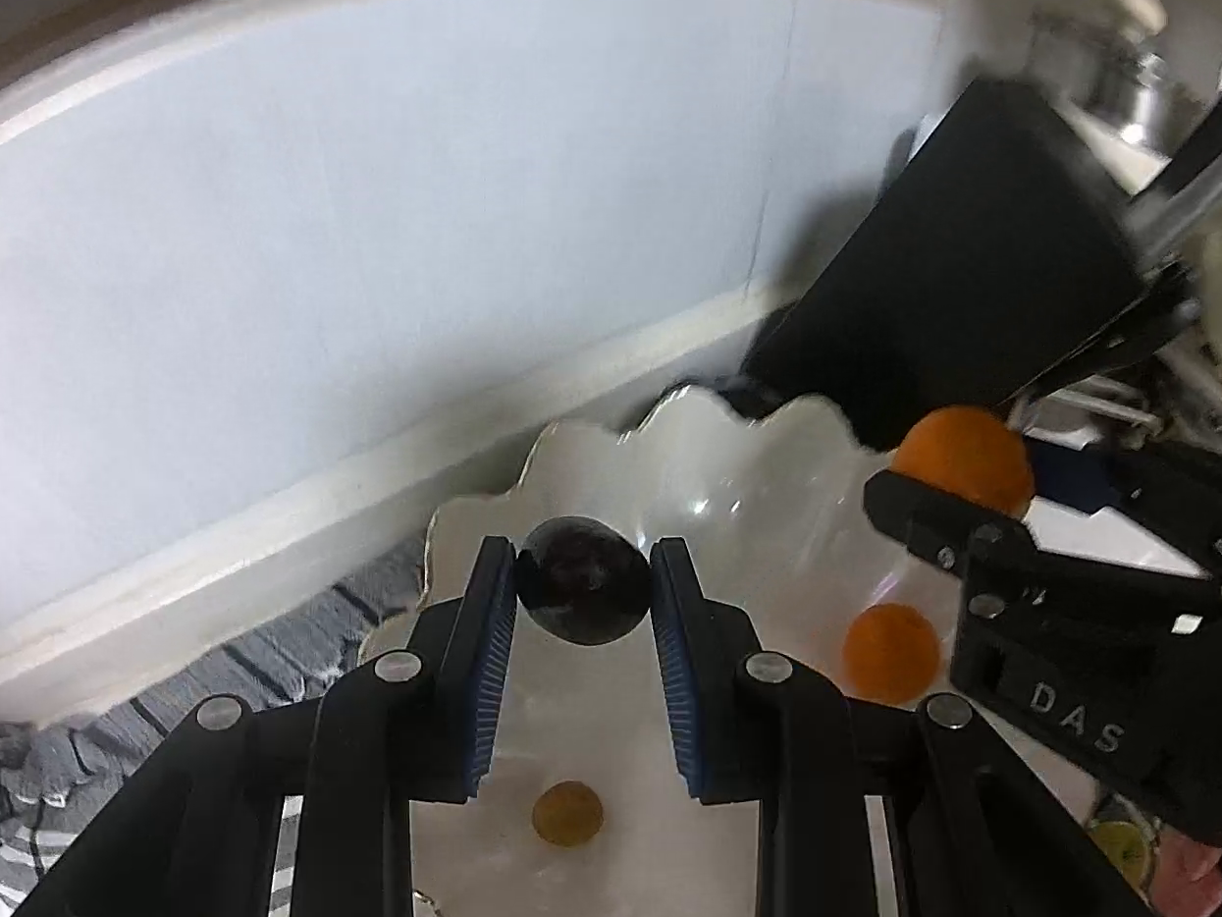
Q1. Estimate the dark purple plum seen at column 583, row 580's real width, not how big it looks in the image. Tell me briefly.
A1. 29 mm or so.

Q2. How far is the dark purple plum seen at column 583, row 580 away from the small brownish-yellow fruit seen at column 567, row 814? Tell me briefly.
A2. roughly 135 mm

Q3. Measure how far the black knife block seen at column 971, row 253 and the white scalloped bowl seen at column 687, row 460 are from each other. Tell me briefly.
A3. Close to 158 mm.

